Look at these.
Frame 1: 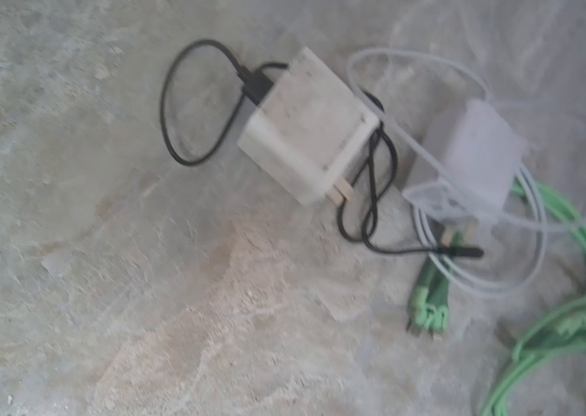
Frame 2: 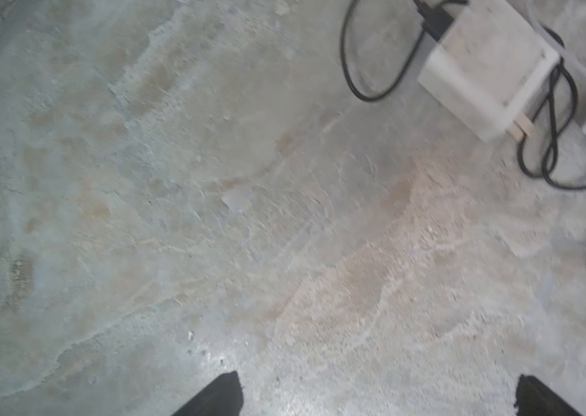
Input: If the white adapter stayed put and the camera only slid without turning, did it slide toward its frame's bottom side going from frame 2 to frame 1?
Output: No.
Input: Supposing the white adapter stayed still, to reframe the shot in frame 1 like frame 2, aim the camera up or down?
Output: Down.
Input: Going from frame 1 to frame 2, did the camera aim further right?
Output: No.
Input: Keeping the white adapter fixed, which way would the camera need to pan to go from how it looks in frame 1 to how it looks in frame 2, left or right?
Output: Left.
